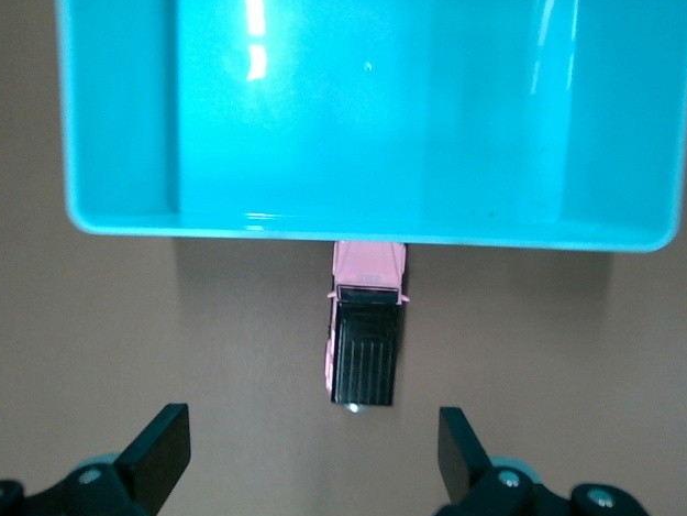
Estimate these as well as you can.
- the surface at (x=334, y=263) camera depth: 30.8 centimetres
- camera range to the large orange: no large orange in this image
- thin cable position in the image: can't see any thin cable
